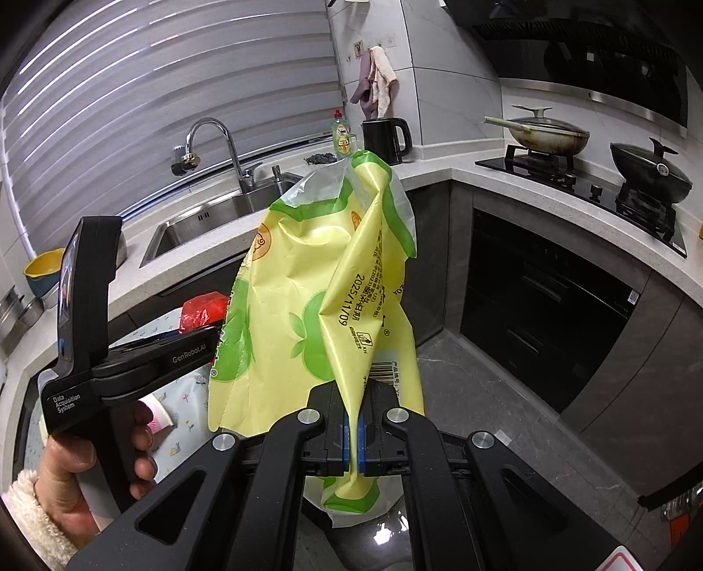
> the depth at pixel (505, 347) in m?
Estimated at 0.921 m.
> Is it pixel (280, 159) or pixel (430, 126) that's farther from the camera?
My answer is pixel (280, 159).
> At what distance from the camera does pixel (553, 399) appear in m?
It's about 0.753 m away.
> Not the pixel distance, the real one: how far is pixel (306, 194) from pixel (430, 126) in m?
approx 0.914 m
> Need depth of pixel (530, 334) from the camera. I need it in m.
Somewhere near 0.782 m.
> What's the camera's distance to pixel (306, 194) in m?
The camera is 0.131 m from pixel (306, 194).
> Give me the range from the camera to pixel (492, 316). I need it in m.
I'd estimate 0.927 m.
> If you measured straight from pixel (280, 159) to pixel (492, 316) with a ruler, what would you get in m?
Best guess: 1.060 m.
